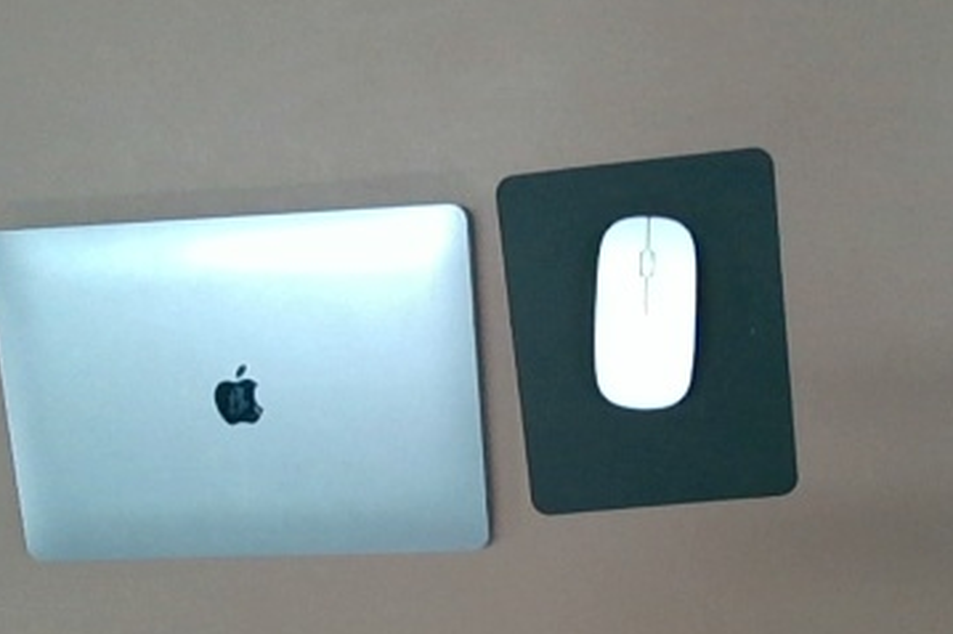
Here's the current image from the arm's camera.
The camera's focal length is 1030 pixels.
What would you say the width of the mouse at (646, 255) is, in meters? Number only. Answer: 0.058
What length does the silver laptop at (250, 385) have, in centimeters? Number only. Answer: 30.4
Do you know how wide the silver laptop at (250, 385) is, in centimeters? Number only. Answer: 20.9
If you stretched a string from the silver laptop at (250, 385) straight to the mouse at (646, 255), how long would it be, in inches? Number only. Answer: 10.1
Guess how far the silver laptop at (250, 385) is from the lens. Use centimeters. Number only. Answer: 63.4
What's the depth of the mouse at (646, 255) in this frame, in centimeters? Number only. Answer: 59.4
